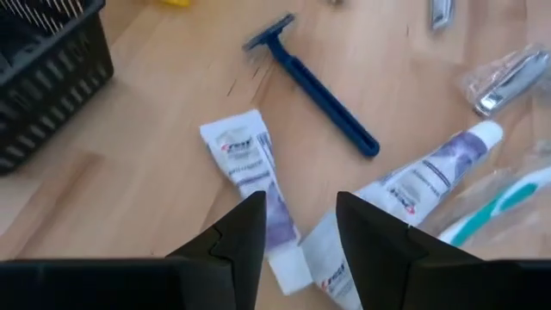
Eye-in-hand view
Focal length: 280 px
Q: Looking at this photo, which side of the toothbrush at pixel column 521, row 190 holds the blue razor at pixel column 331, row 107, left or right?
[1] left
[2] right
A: 1
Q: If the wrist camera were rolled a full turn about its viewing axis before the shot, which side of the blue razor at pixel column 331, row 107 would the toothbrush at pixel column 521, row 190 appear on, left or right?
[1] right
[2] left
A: 1
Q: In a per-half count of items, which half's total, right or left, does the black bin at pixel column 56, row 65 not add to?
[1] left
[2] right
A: 2
